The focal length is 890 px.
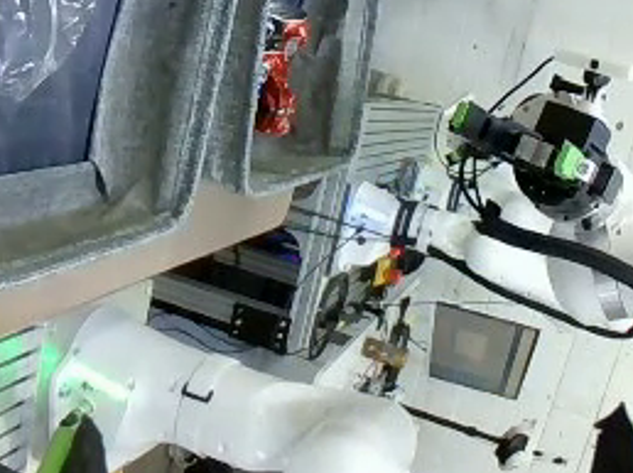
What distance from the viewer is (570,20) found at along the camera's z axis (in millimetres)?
3852

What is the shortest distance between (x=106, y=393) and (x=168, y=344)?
91 mm

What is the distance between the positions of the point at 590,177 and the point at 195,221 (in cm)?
38.3

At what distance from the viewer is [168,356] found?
0.977 meters

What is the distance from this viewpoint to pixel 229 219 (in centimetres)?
95.2

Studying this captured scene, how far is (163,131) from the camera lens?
0.644 metres

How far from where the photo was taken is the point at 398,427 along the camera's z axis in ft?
3.154

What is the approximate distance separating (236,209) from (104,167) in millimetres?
333

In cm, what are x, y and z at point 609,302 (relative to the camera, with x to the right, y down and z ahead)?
(28.4, 6.5, 83.0)

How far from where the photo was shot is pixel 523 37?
12.868 ft

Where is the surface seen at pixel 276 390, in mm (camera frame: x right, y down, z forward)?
(-44, 169, 960)

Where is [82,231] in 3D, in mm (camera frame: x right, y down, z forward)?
(-155, -3, 578)

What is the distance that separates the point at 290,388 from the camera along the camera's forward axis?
964 millimetres

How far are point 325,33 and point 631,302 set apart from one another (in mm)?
425

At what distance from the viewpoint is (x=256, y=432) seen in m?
0.926

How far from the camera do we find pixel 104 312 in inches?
39.84

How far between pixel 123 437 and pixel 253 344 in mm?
1241
